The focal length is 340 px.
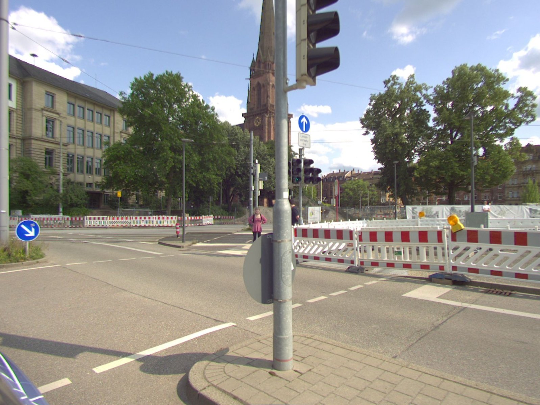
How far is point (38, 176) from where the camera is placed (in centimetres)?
4256

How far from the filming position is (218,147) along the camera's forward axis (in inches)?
1960

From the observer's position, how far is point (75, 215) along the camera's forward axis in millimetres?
39993

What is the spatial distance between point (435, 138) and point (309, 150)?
47.2 m

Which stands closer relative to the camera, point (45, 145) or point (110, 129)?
point (45, 145)

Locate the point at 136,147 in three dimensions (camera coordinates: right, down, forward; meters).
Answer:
(-19.60, -7.77, 49.86)

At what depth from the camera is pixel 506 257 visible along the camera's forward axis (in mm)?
10850

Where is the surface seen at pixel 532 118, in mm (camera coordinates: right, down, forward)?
(33332, -10374, 42124)

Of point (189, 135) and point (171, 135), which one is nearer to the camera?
point (171, 135)

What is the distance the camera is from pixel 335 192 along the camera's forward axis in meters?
24.2

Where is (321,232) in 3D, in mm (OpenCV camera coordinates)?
(1410, 795, 9268)

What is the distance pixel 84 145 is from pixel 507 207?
59.1 m

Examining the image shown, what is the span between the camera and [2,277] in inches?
325

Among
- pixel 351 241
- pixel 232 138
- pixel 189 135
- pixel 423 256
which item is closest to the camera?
pixel 351 241

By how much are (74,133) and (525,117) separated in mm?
65943

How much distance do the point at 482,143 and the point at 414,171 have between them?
337 inches

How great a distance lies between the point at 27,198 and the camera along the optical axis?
41.9 metres

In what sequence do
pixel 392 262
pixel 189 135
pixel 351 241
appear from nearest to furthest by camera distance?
pixel 351 241
pixel 392 262
pixel 189 135

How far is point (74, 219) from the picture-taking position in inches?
1424

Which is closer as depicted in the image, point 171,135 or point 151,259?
point 151,259

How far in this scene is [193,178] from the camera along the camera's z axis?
154ft

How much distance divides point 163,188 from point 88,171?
1060 inches

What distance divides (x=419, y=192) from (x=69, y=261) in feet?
174
